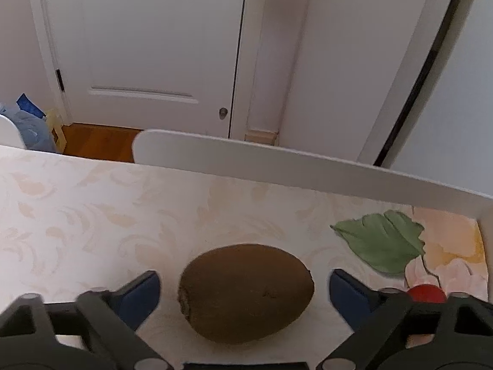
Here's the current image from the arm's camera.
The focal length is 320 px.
**Question:** What width must the gripper clear to close on the brown kiwi (metres)?
**Answer:** 0.066m

